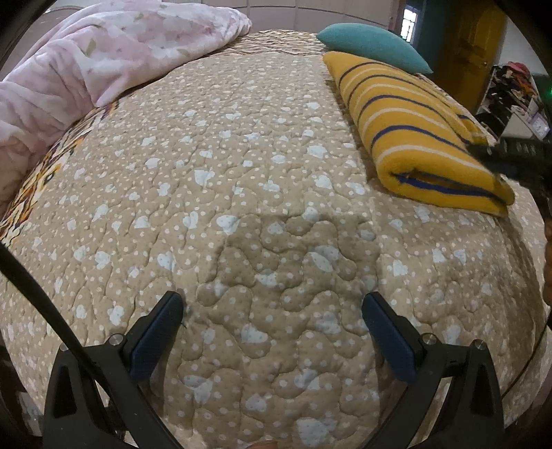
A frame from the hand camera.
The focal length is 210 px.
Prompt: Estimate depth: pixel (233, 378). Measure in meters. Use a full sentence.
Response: Measured from the camera, pixel (233, 378) is 0.077 m away.

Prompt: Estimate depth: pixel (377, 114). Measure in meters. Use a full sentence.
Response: Measured from the camera, pixel (377, 114) is 0.126 m away.

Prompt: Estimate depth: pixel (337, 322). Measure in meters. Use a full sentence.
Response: Measured from the camera, pixel (337, 322) is 0.095 m away.

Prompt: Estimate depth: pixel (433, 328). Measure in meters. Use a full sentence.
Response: Measured from the camera, pixel (433, 328) is 0.086 m away.

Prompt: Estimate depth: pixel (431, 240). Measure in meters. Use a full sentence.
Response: Measured from the camera, pixel (431, 240) is 0.119 m away.

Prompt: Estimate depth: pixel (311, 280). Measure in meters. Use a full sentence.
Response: Measured from the camera, pixel (311, 280) is 0.107 m away.

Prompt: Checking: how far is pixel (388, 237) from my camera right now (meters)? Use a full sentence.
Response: The depth at pixel (388, 237) is 0.121 m.

